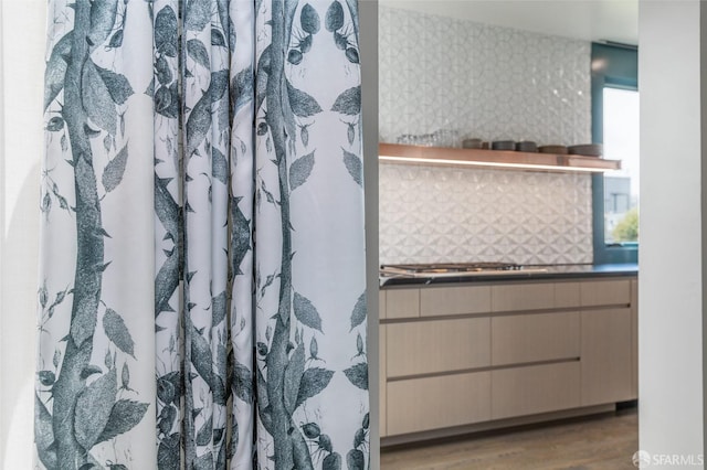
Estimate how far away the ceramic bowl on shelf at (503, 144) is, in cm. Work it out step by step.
Edges: (491, 145), (515, 145)
Physical size ≈ 15.7 cm
Size in the image = 515 - 491 = 24 px
Focal length ≈ 600 px
Distance from the camera = focal length × physical size / size in the image = 600 × 15.7 / 24 = 392.5 cm
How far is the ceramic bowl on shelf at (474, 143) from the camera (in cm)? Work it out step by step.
Edges: (461, 143), (484, 143)
Physical size ≈ 14.1 cm
Size in the image = 484 - 461 = 23 px
Distance from the camera = focal length × physical size / size in the image = 600 × 14.1 / 23 = 367.8 cm
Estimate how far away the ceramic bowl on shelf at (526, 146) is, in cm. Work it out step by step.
Edges: (515, 146), (537, 147)
Physical size ≈ 14.3 cm
Size in the image = √((537 - 515)² + (147 - 146)²) = 22 px
Distance from the camera = focal length × physical size / size in the image = 600 × 14.3 / 22 = 390.0 cm
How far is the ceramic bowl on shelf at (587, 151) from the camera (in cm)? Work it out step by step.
Edges: (567, 150), (602, 150)
Physical size ≈ 23.3 cm
Size in the image = 602 - 567 = 35 px
Distance from the camera = focal length × physical size / size in the image = 600 × 23.3 / 35 = 399.4 cm
